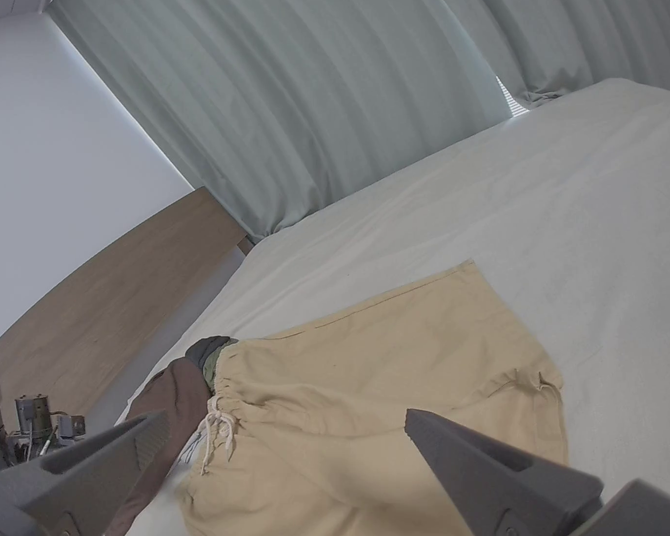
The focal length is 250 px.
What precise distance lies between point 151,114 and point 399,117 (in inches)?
50.15

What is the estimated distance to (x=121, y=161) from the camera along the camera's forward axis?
98.7cm

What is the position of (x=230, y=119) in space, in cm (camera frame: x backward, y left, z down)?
(-107.3, 47.9, -73.9)

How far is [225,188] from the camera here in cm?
130.7

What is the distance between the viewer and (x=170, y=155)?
119.5 centimetres

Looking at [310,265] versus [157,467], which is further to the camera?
[310,265]

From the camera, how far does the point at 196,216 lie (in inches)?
46.79

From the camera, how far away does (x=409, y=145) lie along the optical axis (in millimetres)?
1029

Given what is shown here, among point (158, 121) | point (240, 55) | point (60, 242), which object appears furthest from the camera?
point (158, 121)

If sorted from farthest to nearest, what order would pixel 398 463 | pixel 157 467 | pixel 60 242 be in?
pixel 60 242
pixel 157 467
pixel 398 463

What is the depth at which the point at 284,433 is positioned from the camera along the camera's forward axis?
0.233 metres

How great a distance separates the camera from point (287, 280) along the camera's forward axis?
71.9 centimetres

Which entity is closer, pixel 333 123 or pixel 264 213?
pixel 333 123

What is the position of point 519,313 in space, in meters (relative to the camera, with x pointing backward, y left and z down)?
(-0.259, -0.212, 0.047)

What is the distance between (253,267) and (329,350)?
770mm

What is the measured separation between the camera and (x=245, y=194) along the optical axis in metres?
1.309

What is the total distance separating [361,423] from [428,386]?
0.084 m

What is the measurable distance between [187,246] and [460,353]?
3.937ft

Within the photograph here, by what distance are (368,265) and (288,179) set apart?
2.819 ft

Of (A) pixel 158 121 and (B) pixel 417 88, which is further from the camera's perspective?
(A) pixel 158 121

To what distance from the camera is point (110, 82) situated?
3.019 feet

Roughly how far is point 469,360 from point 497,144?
2.453 ft

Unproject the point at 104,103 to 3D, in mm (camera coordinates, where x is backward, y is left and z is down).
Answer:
(-940, 1273, -1011)
